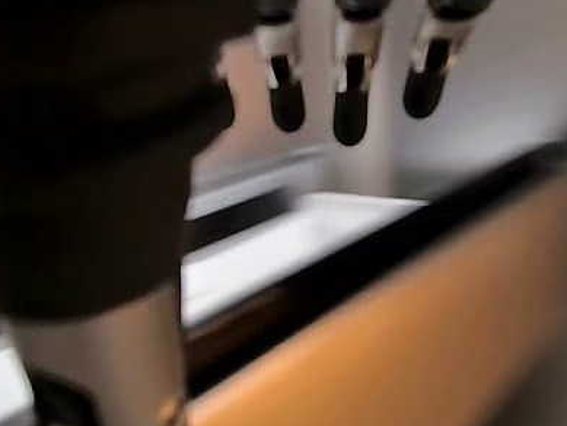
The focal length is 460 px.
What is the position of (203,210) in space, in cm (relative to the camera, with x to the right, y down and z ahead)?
(-12.8, -0.3, 73.5)

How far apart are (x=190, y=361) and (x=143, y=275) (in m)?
0.180

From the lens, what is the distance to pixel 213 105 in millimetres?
66

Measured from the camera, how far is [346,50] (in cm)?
16.5

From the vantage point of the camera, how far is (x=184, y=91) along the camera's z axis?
0.062 meters

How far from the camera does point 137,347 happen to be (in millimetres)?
82

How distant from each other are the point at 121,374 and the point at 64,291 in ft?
0.072

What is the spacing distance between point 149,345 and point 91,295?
0.019m

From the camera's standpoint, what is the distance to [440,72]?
160 millimetres

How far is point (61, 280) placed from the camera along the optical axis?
6.7 cm

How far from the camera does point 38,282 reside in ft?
0.220

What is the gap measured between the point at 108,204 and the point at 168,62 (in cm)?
2.0

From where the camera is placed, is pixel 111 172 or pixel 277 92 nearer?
pixel 111 172

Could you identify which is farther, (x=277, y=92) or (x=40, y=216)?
(x=277, y=92)

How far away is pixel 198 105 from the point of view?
0.064 m

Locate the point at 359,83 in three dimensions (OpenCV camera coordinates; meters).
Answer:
(0.028, -0.048, 0.174)

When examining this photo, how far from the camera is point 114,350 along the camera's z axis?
0.260 feet

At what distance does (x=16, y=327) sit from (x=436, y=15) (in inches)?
5.07

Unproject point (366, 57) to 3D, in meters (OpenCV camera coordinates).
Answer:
(0.030, -0.055, 0.168)

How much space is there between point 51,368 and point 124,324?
1.5cm
